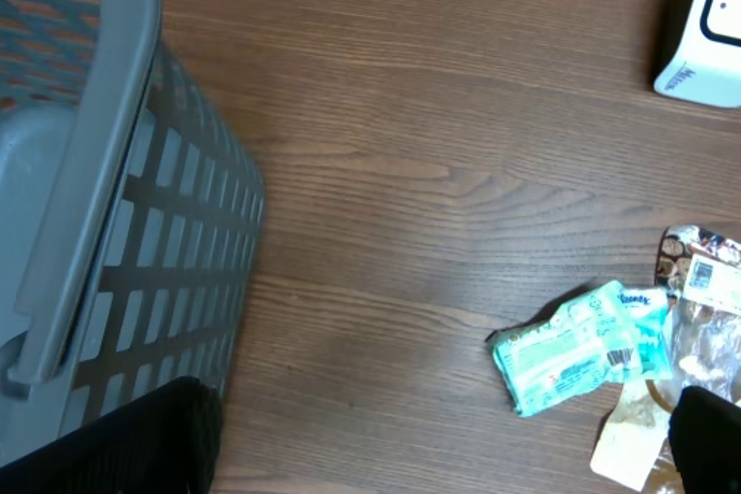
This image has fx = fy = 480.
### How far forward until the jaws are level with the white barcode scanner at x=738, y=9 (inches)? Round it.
14 inches

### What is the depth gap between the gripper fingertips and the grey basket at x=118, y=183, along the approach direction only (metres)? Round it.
0.08 metres

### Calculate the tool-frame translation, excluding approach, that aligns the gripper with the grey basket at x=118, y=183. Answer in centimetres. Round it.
11 centimetres to the left / 2 centimetres up

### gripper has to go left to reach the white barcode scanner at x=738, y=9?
No

